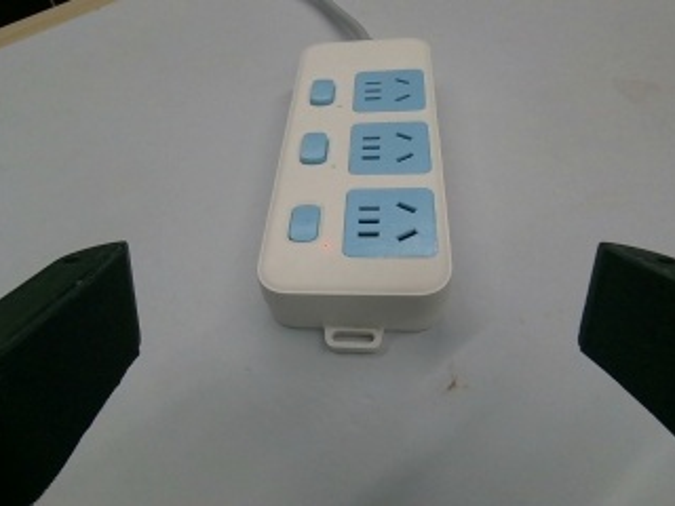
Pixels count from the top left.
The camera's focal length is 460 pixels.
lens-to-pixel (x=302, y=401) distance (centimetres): 16.6
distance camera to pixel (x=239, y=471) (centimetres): 15.4
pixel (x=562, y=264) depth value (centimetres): 19.1
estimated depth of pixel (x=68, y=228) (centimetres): 22.8
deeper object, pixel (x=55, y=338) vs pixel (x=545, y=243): pixel (x=545, y=243)
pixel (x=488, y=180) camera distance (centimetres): 22.2
